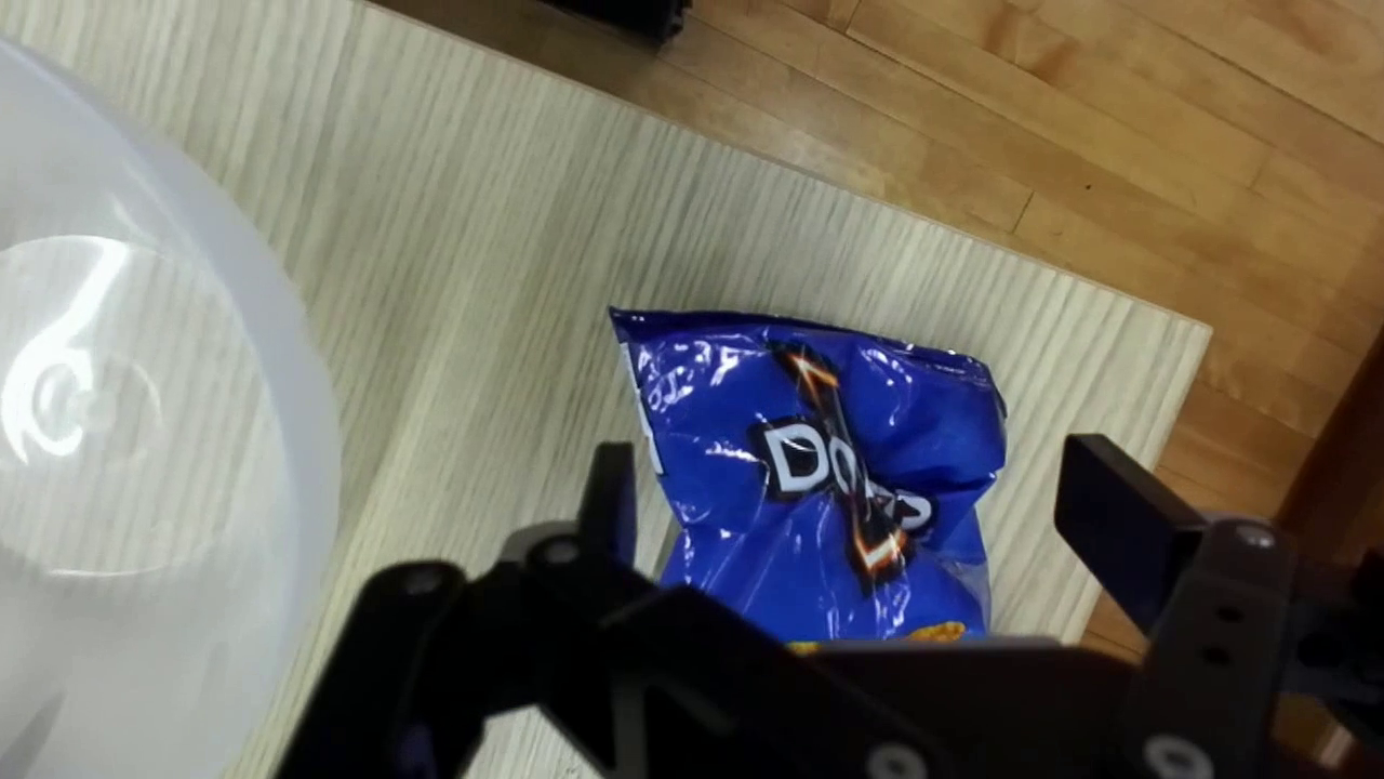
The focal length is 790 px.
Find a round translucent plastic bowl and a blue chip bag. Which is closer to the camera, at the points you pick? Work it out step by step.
Round translucent plastic bowl: pixel (170, 439), depth ≈ 24.6 cm
Blue chip bag: pixel (824, 428), depth ≈ 21.0 cm
Depths: 21.0 < 24.6
Closer: blue chip bag
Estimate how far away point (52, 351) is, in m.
0.240
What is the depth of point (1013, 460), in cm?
26.1
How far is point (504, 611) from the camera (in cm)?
11.2
